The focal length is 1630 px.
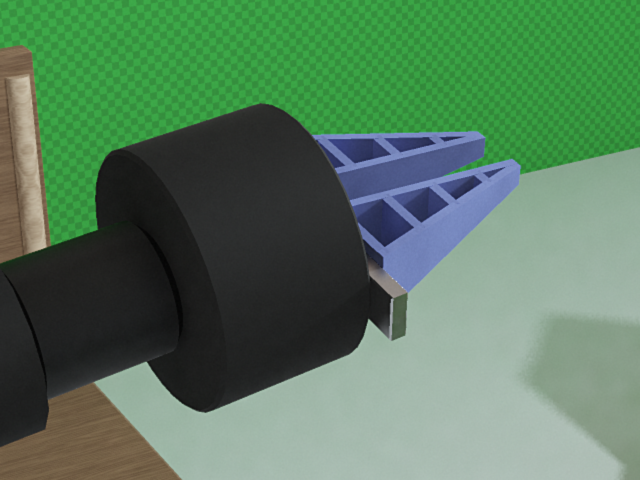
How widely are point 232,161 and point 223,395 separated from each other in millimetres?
68

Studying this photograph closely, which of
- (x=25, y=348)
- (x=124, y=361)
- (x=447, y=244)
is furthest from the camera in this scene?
(x=447, y=244)

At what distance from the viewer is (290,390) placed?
9.472 feet

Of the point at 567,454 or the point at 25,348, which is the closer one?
the point at 25,348

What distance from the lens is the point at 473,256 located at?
3412mm

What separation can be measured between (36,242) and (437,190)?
1.471 metres

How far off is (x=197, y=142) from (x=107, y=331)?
61 mm

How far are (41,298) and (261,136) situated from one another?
0.262 feet

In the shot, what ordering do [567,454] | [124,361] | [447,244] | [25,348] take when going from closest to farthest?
[25,348], [124,361], [447,244], [567,454]

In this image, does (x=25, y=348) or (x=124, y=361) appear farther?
(x=124, y=361)

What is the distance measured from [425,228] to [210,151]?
2.82 inches

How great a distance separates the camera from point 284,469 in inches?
103.87

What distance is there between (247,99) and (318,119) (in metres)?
0.183

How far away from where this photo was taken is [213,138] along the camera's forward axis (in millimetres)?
477

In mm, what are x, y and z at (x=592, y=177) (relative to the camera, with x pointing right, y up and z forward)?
(637, 146, 3820)

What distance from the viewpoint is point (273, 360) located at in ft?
1.553

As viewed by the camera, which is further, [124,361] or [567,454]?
[567,454]

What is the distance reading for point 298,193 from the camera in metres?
0.468

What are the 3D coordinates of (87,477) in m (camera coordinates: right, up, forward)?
(-0.248, -0.253, 1.743)

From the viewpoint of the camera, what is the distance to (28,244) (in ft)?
6.359

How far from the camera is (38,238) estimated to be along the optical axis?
193.7 cm

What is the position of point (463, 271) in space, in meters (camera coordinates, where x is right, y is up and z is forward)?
(0.294, -0.064, 3.342)

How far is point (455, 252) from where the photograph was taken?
343.4 cm
